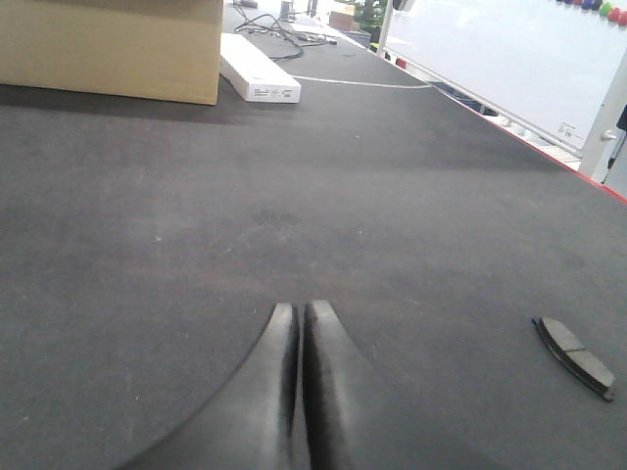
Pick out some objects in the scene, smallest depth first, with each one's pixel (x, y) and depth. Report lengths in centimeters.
cardboard box: [159, 49], 98.9 cm
white rectangular box: [251, 72], 119.0 cm
whiteboard: [550, 67], 119.9 cm
black cable: [299, 41], 195.9 cm

